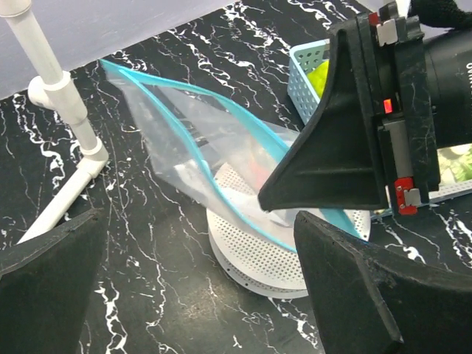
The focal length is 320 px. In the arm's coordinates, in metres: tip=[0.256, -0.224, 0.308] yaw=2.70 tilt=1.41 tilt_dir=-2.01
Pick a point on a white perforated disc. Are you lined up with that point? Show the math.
White perforated disc: pixel (251, 258)
Going straight down, the gripper lands at: (209, 312)
Error right in the picture: about 0.049 m
Error up in the picture: about 0.048 m
Picture right, in the arm's axes = (cos(yaw), sin(yaw)) = (cos(2.70), sin(2.70)) = (-0.904, 0.427)
Picture up, in the arm's axes = (-sin(yaw), cos(yaw)) = (-0.427, -0.904)
Move = error right * picture right + error up * picture up = 0.049 * (-0.904, 0.427) + 0.048 * (-0.427, -0.904) = (-0.065, -0.022) m
Target = tip + move = (0.256, -0.224) + (-0.065, -0.022) = (0.191, -0.246) m
Length of the move = sqrt((-0.065)^2 + (-0.022)^2) = 0.069 m
Lined up (within 0.02 m)? 0.069 >= 0.02, so no
